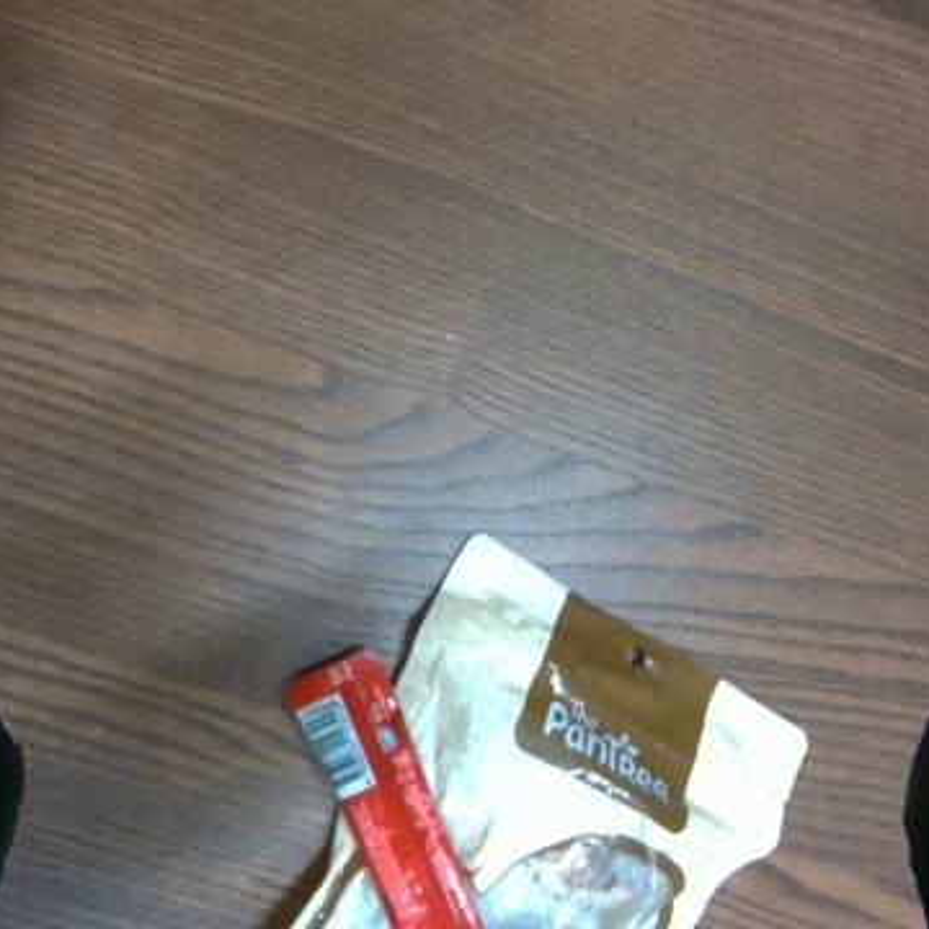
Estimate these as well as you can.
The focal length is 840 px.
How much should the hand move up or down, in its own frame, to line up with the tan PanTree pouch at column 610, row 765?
0.146 m down
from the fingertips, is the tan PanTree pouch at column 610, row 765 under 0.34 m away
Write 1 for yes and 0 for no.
1
